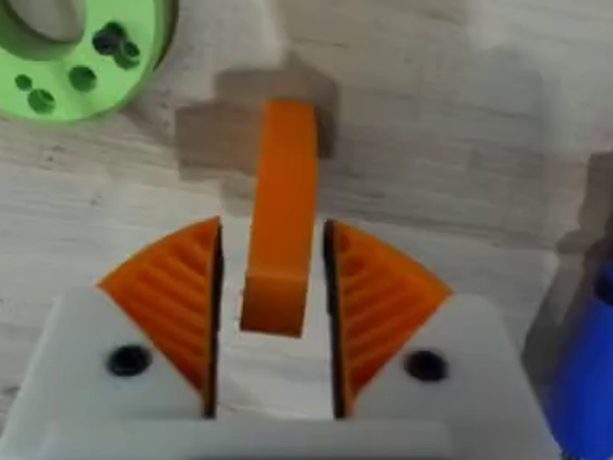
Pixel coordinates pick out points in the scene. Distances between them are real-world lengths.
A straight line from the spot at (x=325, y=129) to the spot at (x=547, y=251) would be 118mm long.
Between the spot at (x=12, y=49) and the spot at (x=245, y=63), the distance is 83mm.
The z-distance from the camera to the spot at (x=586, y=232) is 268mm.
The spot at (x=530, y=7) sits 209mm from the camera.
